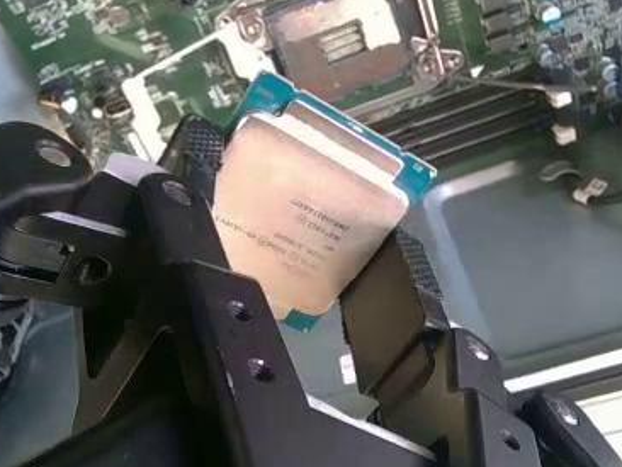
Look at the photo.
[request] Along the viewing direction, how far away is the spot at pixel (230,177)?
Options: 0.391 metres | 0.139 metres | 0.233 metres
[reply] 0.139 metres
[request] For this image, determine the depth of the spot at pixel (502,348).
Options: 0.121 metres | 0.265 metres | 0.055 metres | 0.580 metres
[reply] 0.265 metres
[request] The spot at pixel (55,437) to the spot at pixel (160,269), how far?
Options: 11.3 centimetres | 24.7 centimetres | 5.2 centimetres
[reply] 24.7 centimetres
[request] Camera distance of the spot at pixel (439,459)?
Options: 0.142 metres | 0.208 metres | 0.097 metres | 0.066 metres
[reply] 0.097 metres
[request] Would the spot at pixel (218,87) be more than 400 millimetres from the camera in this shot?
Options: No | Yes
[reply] No
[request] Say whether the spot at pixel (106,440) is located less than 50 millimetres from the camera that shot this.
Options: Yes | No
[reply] No
